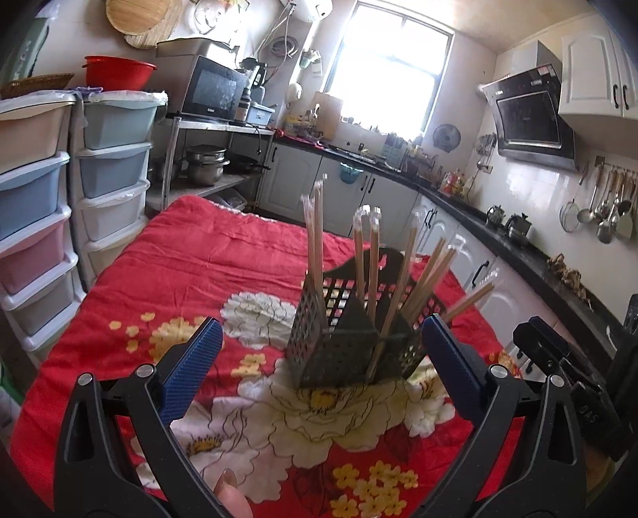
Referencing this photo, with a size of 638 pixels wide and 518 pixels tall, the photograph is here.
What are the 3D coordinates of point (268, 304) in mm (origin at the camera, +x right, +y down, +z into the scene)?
(-73, 73, 351)

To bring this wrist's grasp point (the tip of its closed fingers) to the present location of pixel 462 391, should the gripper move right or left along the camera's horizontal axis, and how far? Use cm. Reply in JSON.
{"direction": "right", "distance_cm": 5.2}

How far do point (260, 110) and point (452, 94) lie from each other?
1.937 m

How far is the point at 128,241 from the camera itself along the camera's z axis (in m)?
0.719

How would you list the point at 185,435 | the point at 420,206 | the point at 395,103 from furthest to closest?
the point at 395,103 → the point at 420,206 → the point at 185,435

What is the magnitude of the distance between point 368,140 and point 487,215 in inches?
55.07

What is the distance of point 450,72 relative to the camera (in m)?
1.768

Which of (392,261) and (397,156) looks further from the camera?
(397,156)

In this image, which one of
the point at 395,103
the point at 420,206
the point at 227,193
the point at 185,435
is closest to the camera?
the point at 185,435

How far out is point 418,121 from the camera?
2.108 metres

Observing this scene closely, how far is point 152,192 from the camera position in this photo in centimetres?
91.1

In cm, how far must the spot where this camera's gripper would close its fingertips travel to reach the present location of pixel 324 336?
8.5

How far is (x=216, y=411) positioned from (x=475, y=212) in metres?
1.623

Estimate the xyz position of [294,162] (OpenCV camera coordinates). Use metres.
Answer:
(-0.190, -0.731, 1.861)

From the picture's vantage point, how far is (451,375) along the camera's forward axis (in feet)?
0.252

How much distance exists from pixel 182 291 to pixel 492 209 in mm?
1572

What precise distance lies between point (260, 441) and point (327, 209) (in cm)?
189.9

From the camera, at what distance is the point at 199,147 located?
1181mm

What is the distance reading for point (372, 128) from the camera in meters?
2.171

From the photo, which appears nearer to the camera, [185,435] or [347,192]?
[185,435]

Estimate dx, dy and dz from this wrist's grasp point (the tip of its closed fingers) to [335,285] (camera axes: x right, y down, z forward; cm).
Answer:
(1.9, 0.1, 14.8)

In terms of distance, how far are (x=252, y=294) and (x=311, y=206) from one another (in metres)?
0.204

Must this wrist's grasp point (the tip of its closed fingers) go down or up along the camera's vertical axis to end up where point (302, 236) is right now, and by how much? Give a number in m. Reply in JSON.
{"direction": "up", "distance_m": 0.079}

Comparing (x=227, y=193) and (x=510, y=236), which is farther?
(x=227, y=193)

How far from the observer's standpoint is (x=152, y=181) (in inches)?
38.34

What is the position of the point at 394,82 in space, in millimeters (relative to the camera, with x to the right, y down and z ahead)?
(780, -1766, 1997)

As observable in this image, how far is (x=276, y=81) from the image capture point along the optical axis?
1.779m
